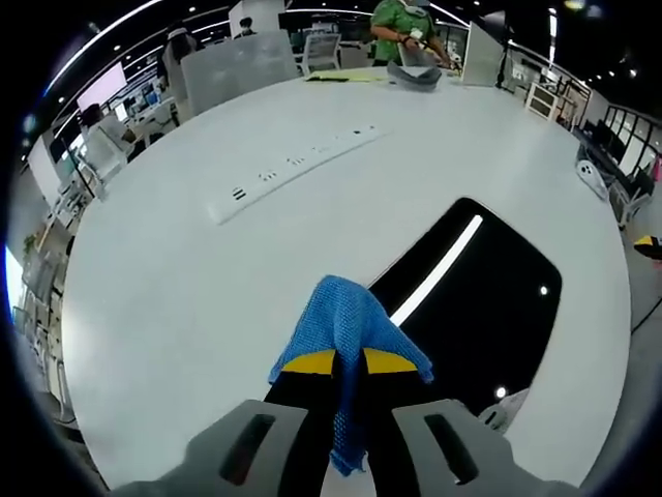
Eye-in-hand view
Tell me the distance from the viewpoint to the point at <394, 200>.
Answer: The range from the camera to the point at <394, 200> is 21.5 centimetres.
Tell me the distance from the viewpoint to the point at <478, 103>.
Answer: The range from the camera to the point at <478, 103> is 49.4 centimetres.
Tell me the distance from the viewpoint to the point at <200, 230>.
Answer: The range from the camera to the point at <200, 230> is 20.6 centimetres.
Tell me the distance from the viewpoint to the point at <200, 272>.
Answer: The range from the camera to the point at <200, 272> is 17.7 centimetres.
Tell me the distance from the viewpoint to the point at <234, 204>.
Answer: The range from the camera to the point at <234, 204> is 22.4 centimetres.
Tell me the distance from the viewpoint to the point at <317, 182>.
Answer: The range from the camera to the point at <317, 182> is 23.5 centimetres.
